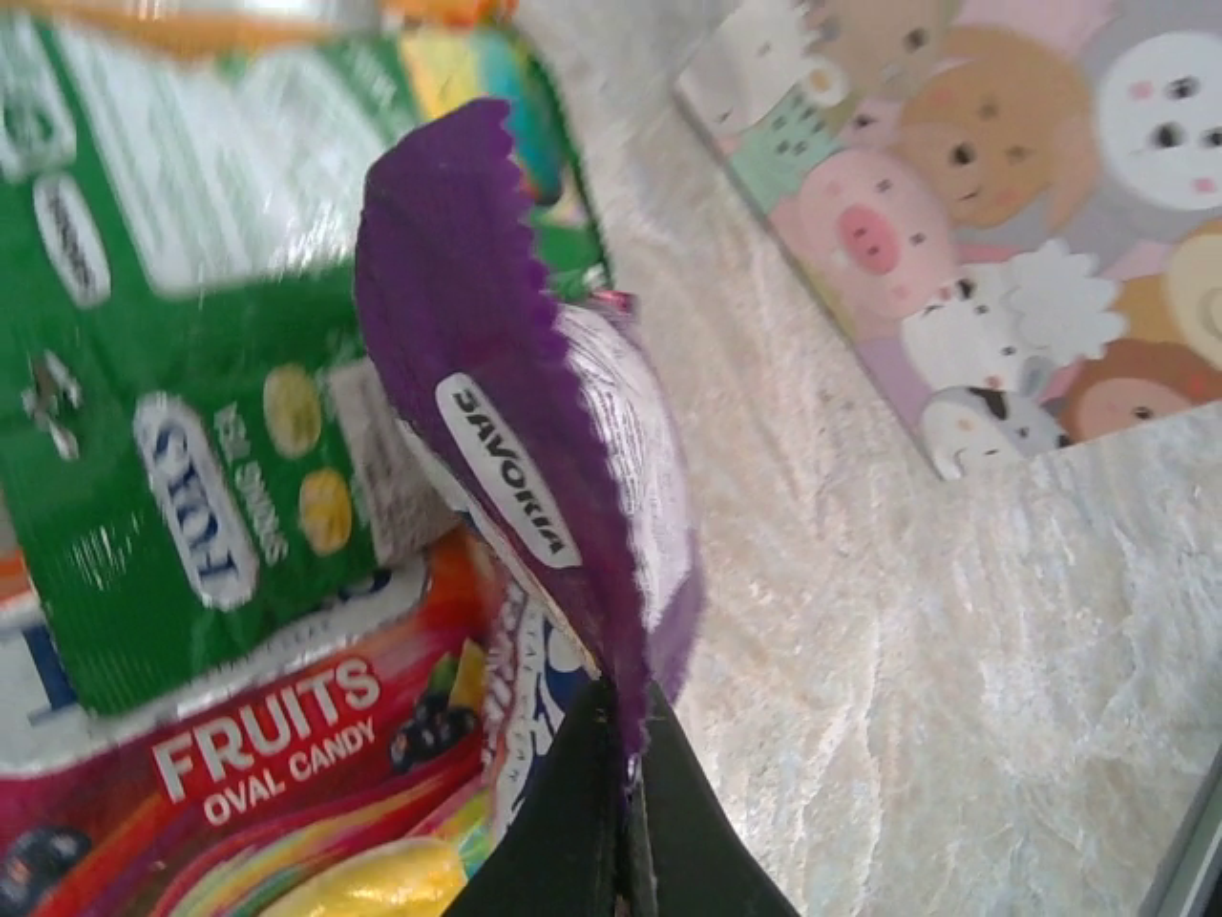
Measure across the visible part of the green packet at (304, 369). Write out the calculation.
Actual size ~ 13.0 cm
Endpoints: (304, 46), (304, 612)
Apparent size = 612 - 46 = 566 px
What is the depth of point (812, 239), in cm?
30.6
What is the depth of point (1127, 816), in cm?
32.1
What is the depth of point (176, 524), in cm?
14.9
